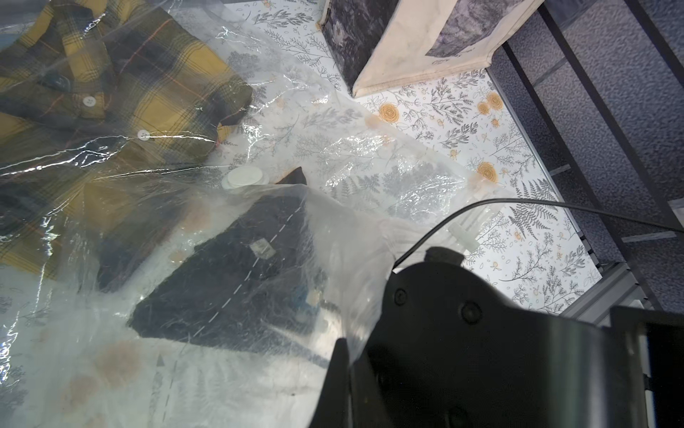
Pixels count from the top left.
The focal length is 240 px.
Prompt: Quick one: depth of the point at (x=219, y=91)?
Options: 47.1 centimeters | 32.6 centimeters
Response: 32.6 centimeters

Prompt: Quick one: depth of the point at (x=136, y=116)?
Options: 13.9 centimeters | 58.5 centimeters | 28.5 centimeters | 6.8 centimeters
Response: 28.5 centimeters

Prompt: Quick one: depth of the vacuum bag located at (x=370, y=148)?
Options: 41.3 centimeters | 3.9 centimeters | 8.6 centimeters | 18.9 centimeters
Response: 41.3 centimeters

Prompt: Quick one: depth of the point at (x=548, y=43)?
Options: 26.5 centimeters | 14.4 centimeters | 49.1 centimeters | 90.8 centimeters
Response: 49.1 centimeters

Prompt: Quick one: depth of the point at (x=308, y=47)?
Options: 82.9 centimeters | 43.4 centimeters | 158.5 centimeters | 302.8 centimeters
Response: 43.4 centimeters

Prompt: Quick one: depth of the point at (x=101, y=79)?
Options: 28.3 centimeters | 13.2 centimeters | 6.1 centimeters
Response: 28.3 centimeters

